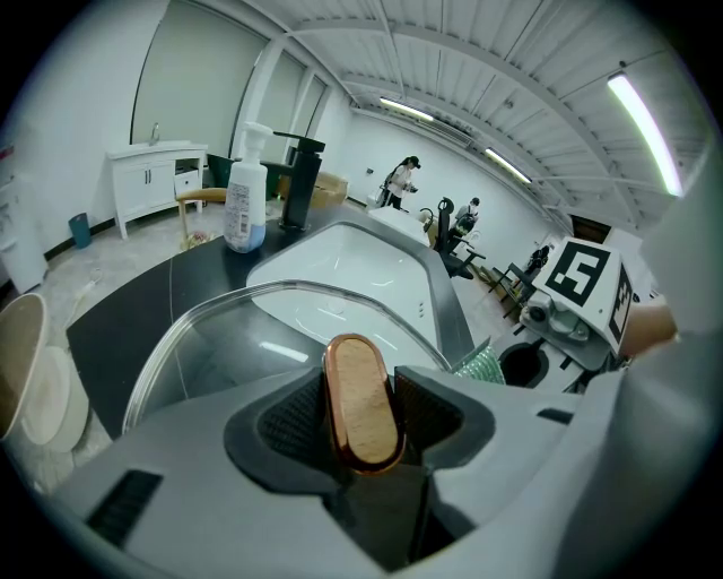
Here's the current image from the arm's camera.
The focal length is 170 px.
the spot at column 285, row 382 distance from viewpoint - 65 millimeters
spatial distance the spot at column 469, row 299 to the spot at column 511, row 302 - 1446 millimeters
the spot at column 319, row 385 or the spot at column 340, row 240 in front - The spot at column 319, row 385
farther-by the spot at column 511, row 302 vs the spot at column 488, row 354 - 2939 millimeters
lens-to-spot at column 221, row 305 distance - 150 millimeters
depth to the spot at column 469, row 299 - 2771 millimeters
